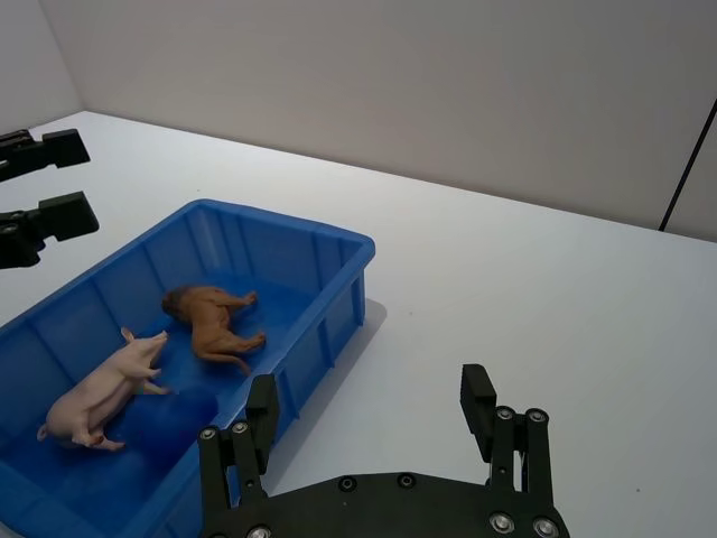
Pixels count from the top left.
Question: Next: the surface at (595, 408) or the surface at (361, 90), which is closer to the camera?
Answer: Looks like the surface at (595, 408).

Question: Relative to the camera, is the surface at (35, 376) nearer than the surface at (192, 26)?
Answer: yes

Question: What is the direct line distance between the surface at (192, 26) and the surface at (143, 494)? I need it in mm. Roughly is fine.
Answer: Around 582 mm.

